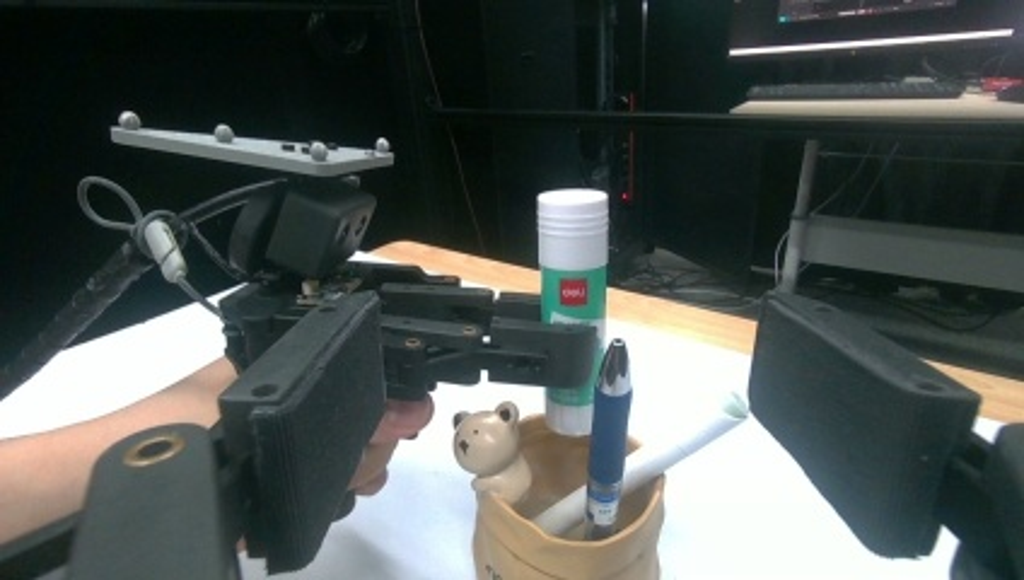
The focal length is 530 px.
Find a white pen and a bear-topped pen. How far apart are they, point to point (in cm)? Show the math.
White pen: at (658, 465), depth: about 19.7 cm
Bear-topped pen: at (491, 448), depth: about 20.3 cm
Difference in the image plane: about 6.3 cm
Depth difference = 20.3 - 19.7 = 0.6 cm
Total distance = sqrt(difference in the image plane^2 + depth difference^2) = sqrt(6.3^2 + 0.6^2) = 6.3 cm
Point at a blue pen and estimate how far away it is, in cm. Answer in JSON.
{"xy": [609, 436], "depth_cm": 16.0}
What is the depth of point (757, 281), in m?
1.85
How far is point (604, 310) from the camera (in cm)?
20.0
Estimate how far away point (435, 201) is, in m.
1.54
